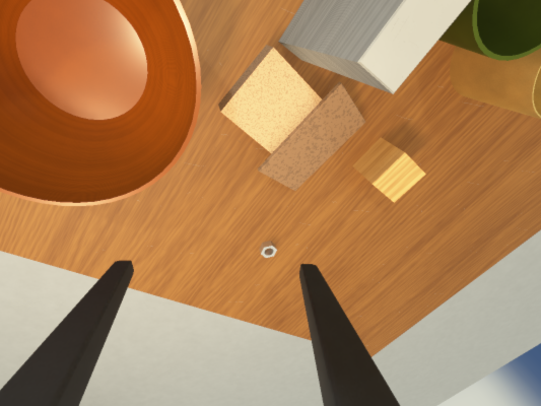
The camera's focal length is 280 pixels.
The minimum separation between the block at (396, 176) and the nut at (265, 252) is 13.9 cm.
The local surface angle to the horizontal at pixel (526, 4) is 81 degrees.
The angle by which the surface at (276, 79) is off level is 0 degrees.
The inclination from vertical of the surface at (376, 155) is 0 degrees.
